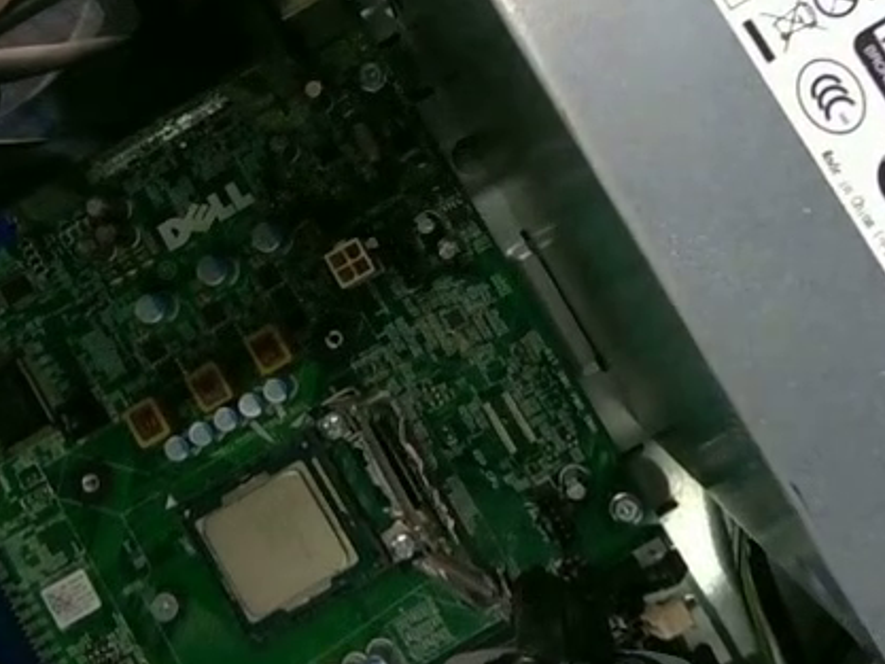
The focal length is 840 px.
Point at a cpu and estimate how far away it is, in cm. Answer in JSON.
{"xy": [268, 539], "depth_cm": 21.6}
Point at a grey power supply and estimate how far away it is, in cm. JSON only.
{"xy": [830, 153], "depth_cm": 8.2}
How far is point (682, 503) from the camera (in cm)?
22.9
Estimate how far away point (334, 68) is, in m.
0.227
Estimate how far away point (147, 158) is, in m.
0.226
